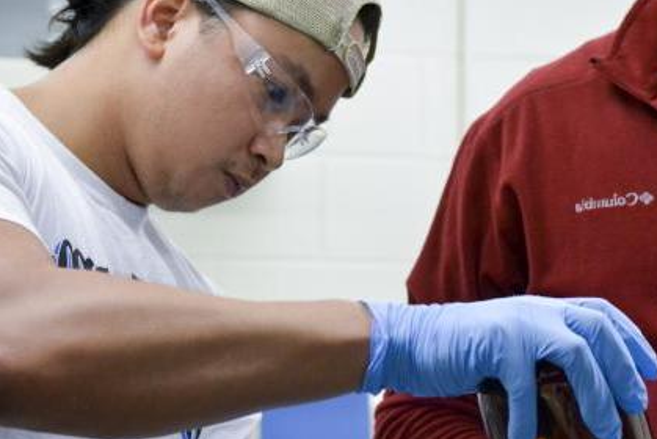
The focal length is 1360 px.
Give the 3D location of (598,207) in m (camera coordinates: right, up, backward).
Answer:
(0.34, 0.01, -1.73)

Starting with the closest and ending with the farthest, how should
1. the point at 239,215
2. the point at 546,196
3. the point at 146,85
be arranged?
the point at 146,85 → the point at 546,196 → the point at 239,215

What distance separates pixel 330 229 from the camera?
3.51 meters

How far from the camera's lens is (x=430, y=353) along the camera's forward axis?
1.14 metres

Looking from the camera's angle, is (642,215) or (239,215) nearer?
(642,215)

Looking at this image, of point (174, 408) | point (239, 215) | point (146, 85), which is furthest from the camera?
point (239, 215)

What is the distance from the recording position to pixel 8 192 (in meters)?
1.15

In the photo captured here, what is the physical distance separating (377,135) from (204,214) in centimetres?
50

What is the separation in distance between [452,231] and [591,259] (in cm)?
19

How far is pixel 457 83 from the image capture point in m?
3.62

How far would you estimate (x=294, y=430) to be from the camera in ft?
9.53

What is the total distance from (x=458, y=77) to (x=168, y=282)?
2175 millimetres

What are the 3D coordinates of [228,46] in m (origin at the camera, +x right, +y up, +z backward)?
(-0.11, 0.19, -1.48)

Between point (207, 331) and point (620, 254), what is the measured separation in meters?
0.81

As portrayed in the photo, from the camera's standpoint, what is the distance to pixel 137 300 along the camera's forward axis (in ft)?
3.36

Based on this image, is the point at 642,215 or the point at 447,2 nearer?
the point at 642,215

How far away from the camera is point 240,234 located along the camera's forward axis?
3457mm

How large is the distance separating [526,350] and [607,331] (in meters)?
0.09

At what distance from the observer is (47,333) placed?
3.21ft

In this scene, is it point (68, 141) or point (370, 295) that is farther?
point (370, 295)

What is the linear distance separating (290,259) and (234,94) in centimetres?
202

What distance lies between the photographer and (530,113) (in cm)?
180

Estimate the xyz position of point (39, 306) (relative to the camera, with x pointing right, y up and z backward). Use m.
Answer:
(-0.21, -0.06, -0.99)
